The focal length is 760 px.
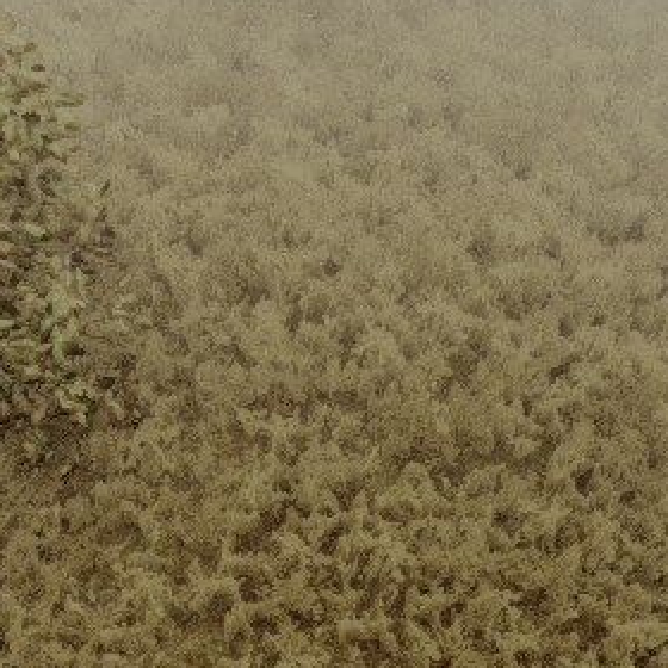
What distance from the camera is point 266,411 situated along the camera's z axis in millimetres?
7423

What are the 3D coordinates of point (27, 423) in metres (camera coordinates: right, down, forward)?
(-2.56, 0.81, 6.72)

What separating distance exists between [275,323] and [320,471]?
5.93 ft

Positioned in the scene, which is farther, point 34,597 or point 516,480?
point 516,480

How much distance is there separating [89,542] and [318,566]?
1.87 metres

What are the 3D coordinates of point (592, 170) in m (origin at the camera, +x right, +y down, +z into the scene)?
(3.79, -2.31, 11.21)

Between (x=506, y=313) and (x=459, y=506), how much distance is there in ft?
10.3

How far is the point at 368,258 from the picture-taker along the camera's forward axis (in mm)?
8937

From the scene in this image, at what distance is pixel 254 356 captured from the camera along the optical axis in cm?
786

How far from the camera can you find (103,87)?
11.0 meters

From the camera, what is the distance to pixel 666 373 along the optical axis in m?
8.12

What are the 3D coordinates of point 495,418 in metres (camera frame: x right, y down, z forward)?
(1.62, 0.87, 7.47)

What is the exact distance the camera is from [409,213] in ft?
31.6

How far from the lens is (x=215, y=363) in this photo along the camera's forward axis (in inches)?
320

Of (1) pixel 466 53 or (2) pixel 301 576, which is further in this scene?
(1) pixel 466 53

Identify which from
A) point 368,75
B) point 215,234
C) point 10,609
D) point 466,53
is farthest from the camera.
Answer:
point 466,53

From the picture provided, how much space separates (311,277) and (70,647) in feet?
16.0

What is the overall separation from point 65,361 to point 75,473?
146cm

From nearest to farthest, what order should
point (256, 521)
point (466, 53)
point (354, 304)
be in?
point (256, 521) < point (354, 304) < point (466, 53)

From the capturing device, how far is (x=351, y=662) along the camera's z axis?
5935mm

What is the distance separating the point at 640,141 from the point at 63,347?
9.26 metres

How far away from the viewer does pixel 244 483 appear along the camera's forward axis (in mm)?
6758

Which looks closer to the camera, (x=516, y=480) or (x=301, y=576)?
(x=301, y=576)
